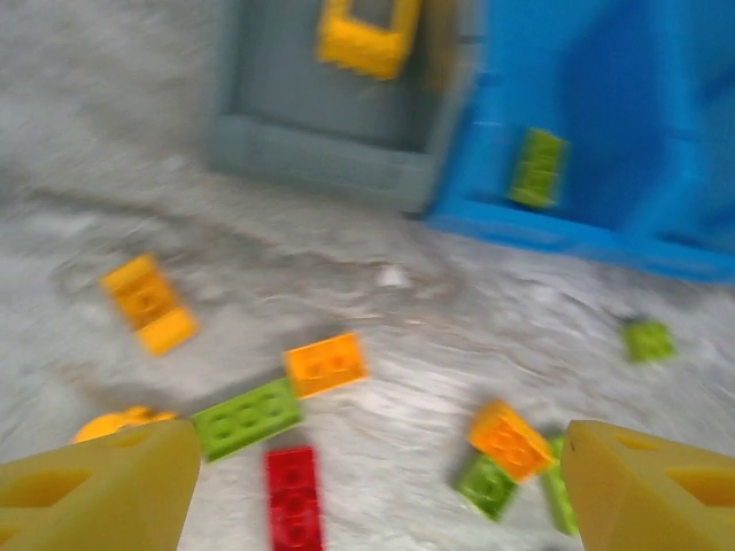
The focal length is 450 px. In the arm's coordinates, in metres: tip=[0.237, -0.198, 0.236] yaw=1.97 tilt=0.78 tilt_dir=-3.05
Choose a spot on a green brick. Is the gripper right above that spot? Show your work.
Green brick: pixel (250, 418)
Going straight down, the gripper lands at: (284, 422)
Error right in the image ≈ -0.021 m
Error up in the image ≈ 0.002 m
Image right, in the arm's axes = (cos(yaw), sin(yaw)) = (cos(1.97), sin(1.97)) = (-0.389, 0.921)
Image up, in the arm's axes = (-sin(yaw), cos(yaw)) = (-0.921, -0.389)
Move = error right · image right + error up · image up = -0.021 · (-0.389, 0.921) + 0.002 · (-0.921, -0.389) = (0.006, -0.020) m
Goal = tip + move = (0.237, -0.198) + (0.006, -0.020) = (0.243, -0.218) m
Distance to move = √(0.006² + (-0.020)²) = 0.021 m
Lined up (within 0.02 m)? 0.021 ≥ 0.02, so no
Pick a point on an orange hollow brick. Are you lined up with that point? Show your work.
Orange hollow brick: pixel (501, 435)
Going straight down, the gripper lands at: (284, 422)
Error right in the image ≈ 0.146 m
Error up in the image ≈ -0.009 m
Image right, in the arm's axes = (cos(yaw), sin(yaw)) = (cos(1.97), sin(1.97)) = (-0.389, 0.921)
Image up, in the arm's axes = (-sin(yaw), cos(yaw)) = (-0.921, -0.389)
Move = error right · image right + error up · image up = 0.146 · (-0.389, 0.921) + (-0.009) · (-0.921, -0.389) = (-0.049, 0.138) m
Goal = tip + move = (0.237, -0.198) + (-0.049, 0.138) = (0.188, -0.060) m
Distance to move = √((-0.049)² + 0.138²) = 0.146 m
Lined up (within 0.02 m)? 0.146 ≥ 0.02, so no
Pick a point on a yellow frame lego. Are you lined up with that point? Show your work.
Yellow frame lego: pixel (356, 45)
Going straight down, the gripper lands at: (284, 422)
Error right in the image ≈ 0.037 m
Error up in the image ≈ 0.280 m
Image right, in the arm's axes = (cos(yaw), sin(yaw)) = (cos(1.97), sin(1.97)) = (-0.389, 0.921)
Image up, in the arm's axes = (-sin(yaw), cos(yaw)) = (-0.921, -0.389)
Move = error right · image right + error up · image up = 0.037 · (-0.389, 0.921) + 0.280 · (-0.921, -0.389) = (-0.272, -0.075) m
Goal = tip + move = (0.237, -0.198) + (-0.272, -0.075) = (-0.035, -0.273) m
Distance to move = √((-0.272)² + (-0.075)²) = 0.282 m
Lined up (within 0.02 m)? 0.282 ≥ 0.02, so no
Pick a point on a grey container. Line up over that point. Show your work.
Grey container: pixel (300, 121)
Going straight down, the gripper lands at: (284, 422)
Error right in the image ≈ 0.000 m
Error up in the image ≈ 0.223 m
Image right, in the arm's axes = (cos(yaw), sin(yaw)) = (cos(1.97), sin(1.97)) = (-0.389, 0.921)
Image up, in the arm's axes = (-sin(yaw), cos(yaw)) = (-0.921, -0.389)
Move = error right · image right + error up · image up = 0.000 · (-0.389, 0.921) + 0.223 · (-0.921, -0.389) = (-0.205, -0.087) m
Goal = tip + move = (0.237, -0.198) + (-0.205, -0.087) = (0.032, -0.285) m
Distance to move = √((-0.205)² + (-0.087)²) = 0.223 m
Lined up before moving (within 0.02 m)? 0.223 ≥ 0.02, so no
